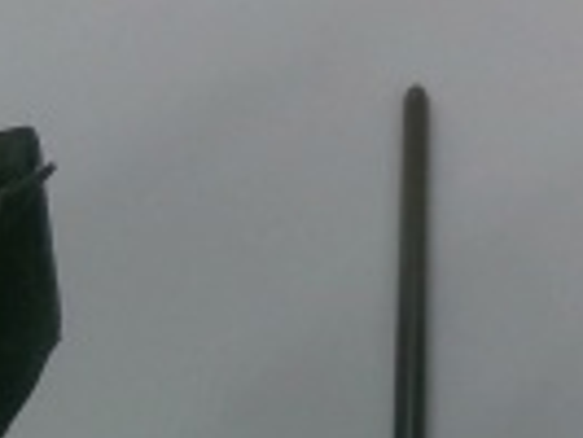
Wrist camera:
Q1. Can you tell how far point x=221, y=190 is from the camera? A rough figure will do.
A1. approximately 21 cm

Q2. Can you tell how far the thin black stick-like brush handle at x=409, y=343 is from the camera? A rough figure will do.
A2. approximately 19 cm

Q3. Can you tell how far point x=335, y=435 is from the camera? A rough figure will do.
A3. approximately 18 cm

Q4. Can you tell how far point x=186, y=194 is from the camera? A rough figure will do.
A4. approximately 21 cm

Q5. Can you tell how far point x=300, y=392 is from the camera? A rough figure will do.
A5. approximately 19 cm

